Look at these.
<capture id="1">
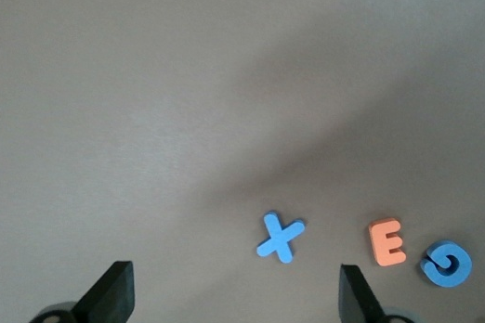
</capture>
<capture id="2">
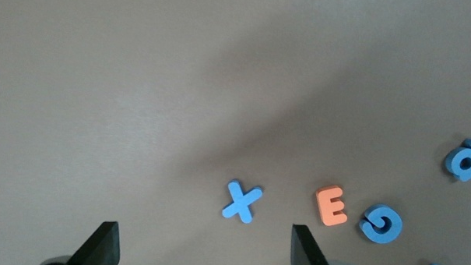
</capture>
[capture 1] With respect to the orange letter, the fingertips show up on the left side of the frame.
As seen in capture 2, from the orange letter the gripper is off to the left.
